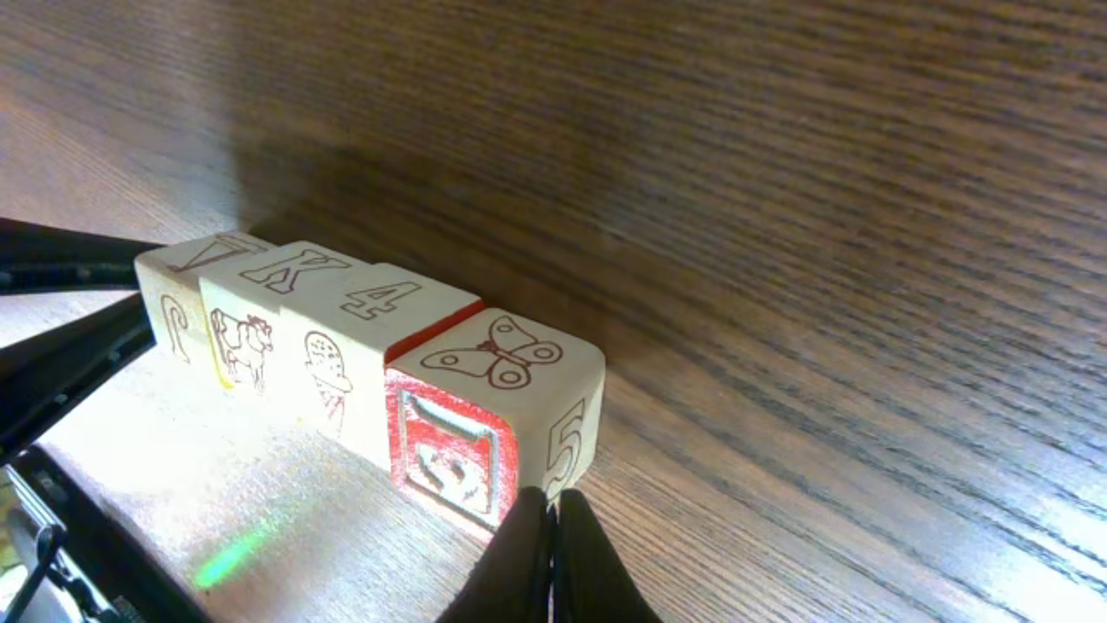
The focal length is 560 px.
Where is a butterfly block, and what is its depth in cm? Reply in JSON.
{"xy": [493, 391], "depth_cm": 9.5}
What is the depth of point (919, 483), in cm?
8.7
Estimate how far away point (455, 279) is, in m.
0.126
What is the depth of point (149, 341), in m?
0.160
